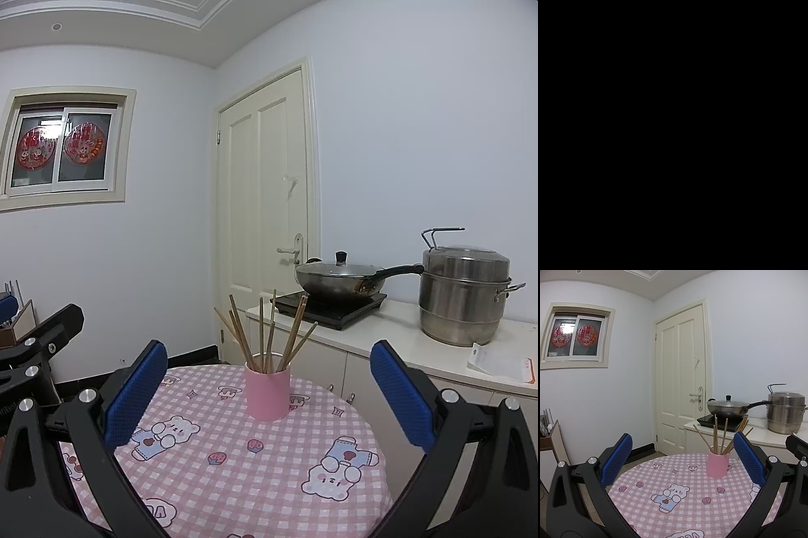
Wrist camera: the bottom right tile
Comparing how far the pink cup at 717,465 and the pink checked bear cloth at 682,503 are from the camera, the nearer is the pink checked bear cloth.
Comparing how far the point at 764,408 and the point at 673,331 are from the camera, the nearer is the point at 764,408.
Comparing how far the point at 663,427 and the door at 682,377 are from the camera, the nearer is the door at 682,377.
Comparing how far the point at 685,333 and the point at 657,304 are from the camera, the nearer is the point at 685,333.
